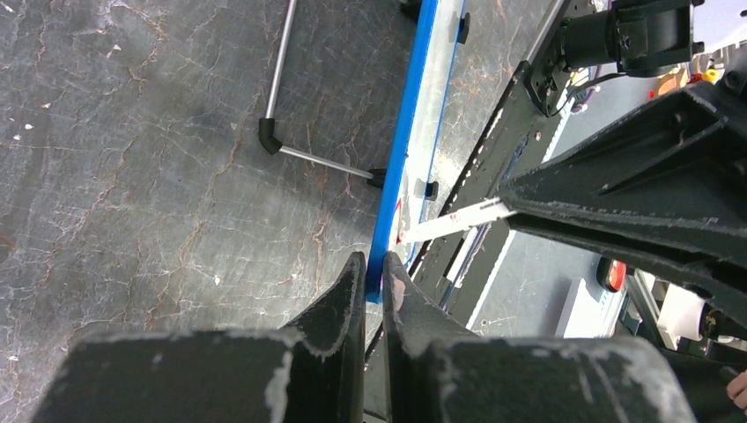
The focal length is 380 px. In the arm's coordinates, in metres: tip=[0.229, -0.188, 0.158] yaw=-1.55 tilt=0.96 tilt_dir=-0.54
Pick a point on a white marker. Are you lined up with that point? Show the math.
White marker: pixel (489, 211)
Spot straight below the gripper: (247, 220)
Offset right in the image ≈ 0.053 m
Offset up in the image ≈ 0.017 m
Image right, in the arm's axes = (cos(yaw), sin(yaw)) = (cos(-1.55), sin(-1.55)) = (0.021, -1.000)
Image up, in the arm's axes = (-sin(yaw), cos(yaw)) = (1.000, 0.021)
Move = offset right × image right + offset up × image up = 0.053 × (0.021, -1.000) + 0.017 × (1.000, 0.021) = (0.018, -0.053) m
Goal = tip + move = (0.229, -0.188) + (0.018, -0.053) = (0.247, -0.241) m
Length of the move = √(0.018² + (-0.053)²) = 0.056 m
Lined up (within 0.02 m)? 0.056 ≥ 0.02, so no
